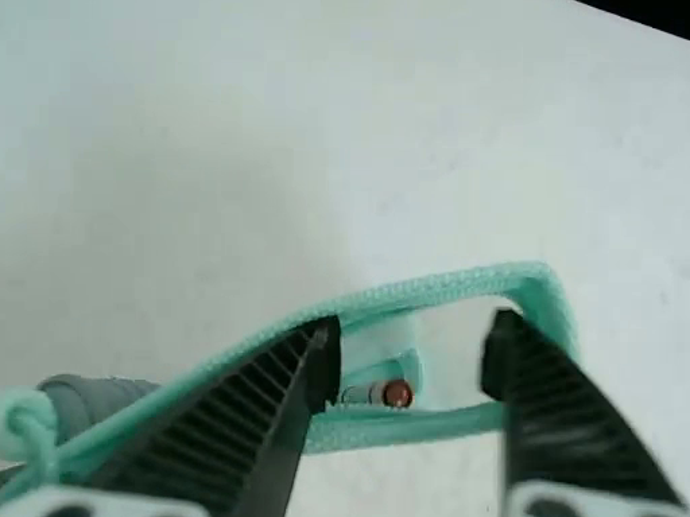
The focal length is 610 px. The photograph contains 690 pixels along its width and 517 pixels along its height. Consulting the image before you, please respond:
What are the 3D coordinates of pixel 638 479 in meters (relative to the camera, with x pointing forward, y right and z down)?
(0.085, 0.041, 0.031)

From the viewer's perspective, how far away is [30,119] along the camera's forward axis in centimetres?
35.8

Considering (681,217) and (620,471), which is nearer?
(620,471)

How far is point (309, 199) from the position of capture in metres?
0.347

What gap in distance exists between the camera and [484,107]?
14.21 inches

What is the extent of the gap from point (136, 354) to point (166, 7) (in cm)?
21.1

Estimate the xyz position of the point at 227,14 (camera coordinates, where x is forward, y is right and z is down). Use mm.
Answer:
(373, -73, -151)

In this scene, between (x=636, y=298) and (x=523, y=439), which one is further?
(x=636, y=298)

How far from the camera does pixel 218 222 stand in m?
0.343

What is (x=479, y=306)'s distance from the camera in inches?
13.07

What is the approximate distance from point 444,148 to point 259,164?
10.9 cm

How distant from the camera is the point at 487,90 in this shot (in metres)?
0.363

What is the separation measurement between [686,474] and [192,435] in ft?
1.004

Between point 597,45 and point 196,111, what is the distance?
0.250m

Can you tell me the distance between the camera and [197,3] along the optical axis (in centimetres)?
37.5

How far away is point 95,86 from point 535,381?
1.102 feet

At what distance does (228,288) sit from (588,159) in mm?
222

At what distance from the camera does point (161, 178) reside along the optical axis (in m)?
0.349

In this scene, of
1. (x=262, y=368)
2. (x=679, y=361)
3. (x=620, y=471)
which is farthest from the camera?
(x=679, y=361)

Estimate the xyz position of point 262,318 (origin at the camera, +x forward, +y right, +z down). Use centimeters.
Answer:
(33.1, -4.5, 3.2)

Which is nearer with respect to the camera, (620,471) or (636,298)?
(620,471)

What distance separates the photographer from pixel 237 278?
33.6 cm

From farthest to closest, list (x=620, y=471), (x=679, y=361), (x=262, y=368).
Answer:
(x=679, y=361) > (x=262, y=368) > (x=620, y=471)
